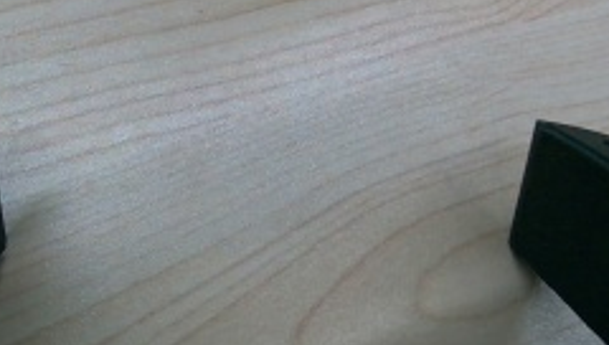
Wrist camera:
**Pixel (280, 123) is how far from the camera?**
12.3 cm or so.

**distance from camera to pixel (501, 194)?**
The camera is 12.5 cm from pixel (501, 194).

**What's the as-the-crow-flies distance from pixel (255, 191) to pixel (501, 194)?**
Approximately 5.2 cm.

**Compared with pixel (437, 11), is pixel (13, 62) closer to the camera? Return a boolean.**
True

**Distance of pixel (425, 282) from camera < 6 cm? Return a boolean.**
False

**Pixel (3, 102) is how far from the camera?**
Close to 11.3 cm.

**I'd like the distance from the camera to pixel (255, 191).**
Depth: 11.5 cm.

